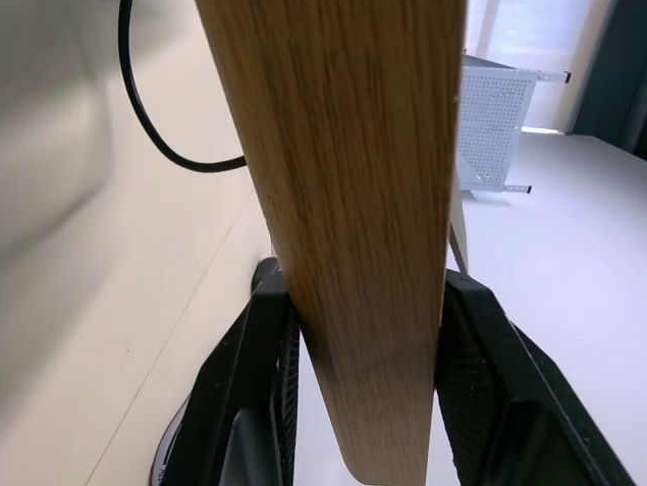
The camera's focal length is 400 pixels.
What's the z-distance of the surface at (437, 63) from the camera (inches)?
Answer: Depth: 2.1 inches.
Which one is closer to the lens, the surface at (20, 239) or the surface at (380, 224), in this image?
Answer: Closer: the surface at (380, 224)
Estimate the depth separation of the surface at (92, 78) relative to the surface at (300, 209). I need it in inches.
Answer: My estimate is 6.2 inches.
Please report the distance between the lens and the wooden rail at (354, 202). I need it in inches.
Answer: I'd say 2.4 inches.
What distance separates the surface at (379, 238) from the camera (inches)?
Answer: Approximately 2.5 inches.
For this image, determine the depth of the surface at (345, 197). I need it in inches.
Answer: Estimated at 2.4 inches.
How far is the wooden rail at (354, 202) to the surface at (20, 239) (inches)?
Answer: Roughly 7.4 inches in a straight line.
